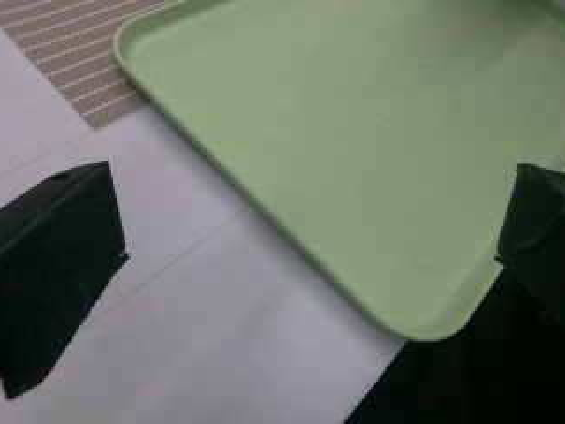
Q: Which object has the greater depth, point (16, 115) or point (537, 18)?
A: Probably point (537, 18).
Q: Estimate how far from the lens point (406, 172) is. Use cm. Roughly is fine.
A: The depth is 24 cm.
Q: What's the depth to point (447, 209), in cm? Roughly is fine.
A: 23 cm from the camera.
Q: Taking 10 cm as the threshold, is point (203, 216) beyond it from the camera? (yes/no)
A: Yes.
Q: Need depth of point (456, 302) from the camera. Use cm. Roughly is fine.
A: 20 cm, roughly.
